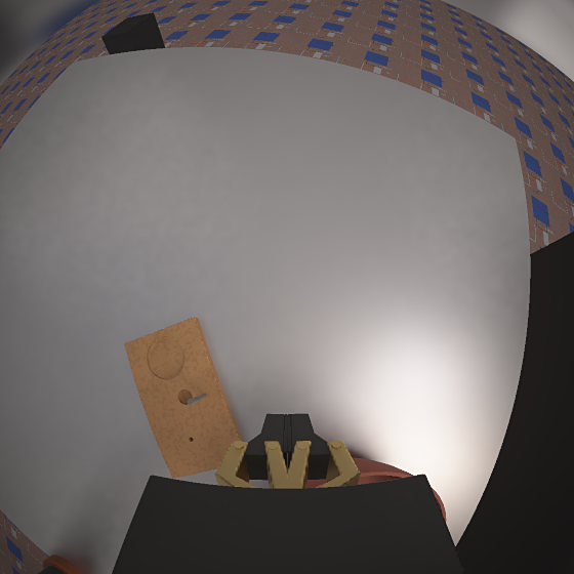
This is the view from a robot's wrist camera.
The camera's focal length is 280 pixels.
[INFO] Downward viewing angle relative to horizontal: 76 degrees
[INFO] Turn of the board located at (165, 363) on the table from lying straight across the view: 69 degrees
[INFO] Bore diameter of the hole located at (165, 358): 4 centimeters
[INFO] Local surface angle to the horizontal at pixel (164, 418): 0 degrees
